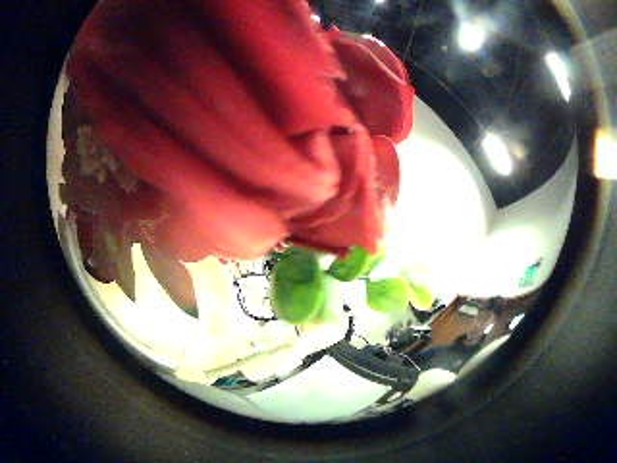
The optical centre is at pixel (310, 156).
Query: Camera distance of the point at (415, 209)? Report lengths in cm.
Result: I'd estimate 109.6 centimetres.
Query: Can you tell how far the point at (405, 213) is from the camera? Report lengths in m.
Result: 1.078 metres or so.
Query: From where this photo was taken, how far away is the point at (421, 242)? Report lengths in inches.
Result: Roughly 38.6 inches.
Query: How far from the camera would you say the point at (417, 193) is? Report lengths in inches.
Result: The camera is 45.1 inches from the point at (417, 193).
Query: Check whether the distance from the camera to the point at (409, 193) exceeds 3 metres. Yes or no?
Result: no
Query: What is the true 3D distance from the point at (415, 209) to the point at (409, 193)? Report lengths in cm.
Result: My estimate is 15.7 centimetres.
